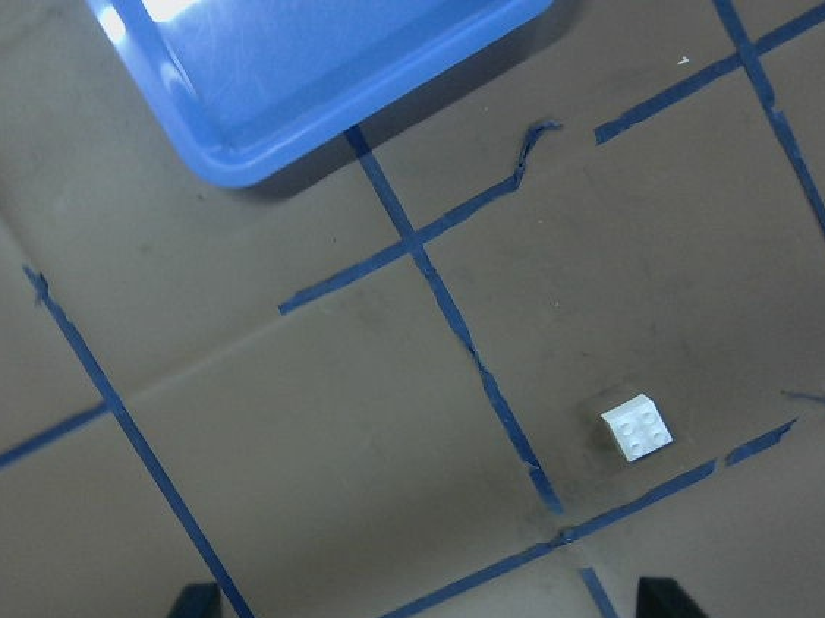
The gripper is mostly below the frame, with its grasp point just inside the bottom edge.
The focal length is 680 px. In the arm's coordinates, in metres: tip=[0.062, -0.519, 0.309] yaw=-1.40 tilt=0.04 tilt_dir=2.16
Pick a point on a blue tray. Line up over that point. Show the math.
Blue tray: pixel (249, 81)
Spot straight below the gripper: (408, 377)
Error right in the picture ≈ -0.100 m
Error up in the picture ≈ 0.198 m
Picture right, in the arm's axes = (cos(yaw), sin(yaw)) = (cos(-1.40), sin(-1.40)) = (0.170, -0.985)
Picture up, in the arm's axes = (-sin(yaw), cos(yaw)) = (0.985, 0.170)
Move = error right * picture right + error up * picture up = -0.100 * (0.170, -0.985) + 0.198 * (0.985, 0.170) = (0.178, 0.132) m
Target = tip + move = (0.062, -0.519) + (0.178, 0.132) = (0.240, -0.387) m
Distance to move = sqrt(0.178^2 + 0.132^2) = 0.222 m
Lined up already (within 0.02 m)? 0.222 >= 0.02, so no
